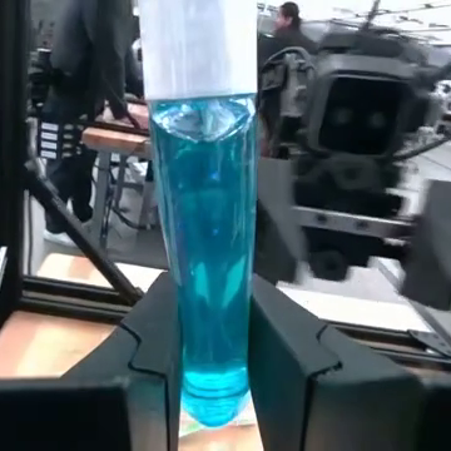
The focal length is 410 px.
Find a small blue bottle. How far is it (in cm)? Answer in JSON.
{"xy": [198, 31], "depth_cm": 7.1}
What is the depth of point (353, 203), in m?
0.220
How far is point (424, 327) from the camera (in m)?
0.750
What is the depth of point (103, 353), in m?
0.064
